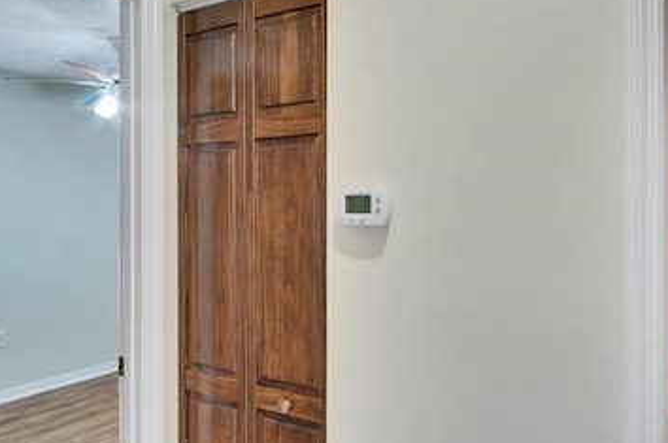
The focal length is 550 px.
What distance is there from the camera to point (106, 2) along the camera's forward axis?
2.81 meters

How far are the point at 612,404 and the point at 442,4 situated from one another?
0.92m

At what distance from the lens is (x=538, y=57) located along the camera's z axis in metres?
1.09

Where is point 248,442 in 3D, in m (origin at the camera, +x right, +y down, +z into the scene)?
(-0.24, 0.65, 1.70)

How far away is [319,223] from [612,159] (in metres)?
0.77

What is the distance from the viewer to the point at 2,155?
14.9 ft

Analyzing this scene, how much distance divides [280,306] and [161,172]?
0.57 meters

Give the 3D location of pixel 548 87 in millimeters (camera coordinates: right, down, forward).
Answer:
(439, -275, 1077)

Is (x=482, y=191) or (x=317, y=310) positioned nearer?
(x=482, y=191)

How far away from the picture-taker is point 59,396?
15.3 feet

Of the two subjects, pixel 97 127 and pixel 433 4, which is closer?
pixel 433 4

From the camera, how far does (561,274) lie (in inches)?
42.0

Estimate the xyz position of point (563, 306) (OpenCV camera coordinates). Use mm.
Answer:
(462, 171, 1065)

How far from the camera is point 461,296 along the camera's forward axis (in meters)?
1.21

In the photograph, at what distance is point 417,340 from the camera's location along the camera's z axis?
1284mm

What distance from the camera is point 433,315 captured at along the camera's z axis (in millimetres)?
1256

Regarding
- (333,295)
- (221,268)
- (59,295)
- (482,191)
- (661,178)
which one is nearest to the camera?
(661,178)

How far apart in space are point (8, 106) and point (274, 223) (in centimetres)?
379

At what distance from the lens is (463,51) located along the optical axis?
3.92 feet

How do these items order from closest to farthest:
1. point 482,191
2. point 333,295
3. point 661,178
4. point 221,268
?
point 661,178
point 482,191
point 333,295
point 221,268

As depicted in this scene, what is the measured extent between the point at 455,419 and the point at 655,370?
45cm

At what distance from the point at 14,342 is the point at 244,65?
3893 mm

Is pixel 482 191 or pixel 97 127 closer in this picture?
pixel 482 191
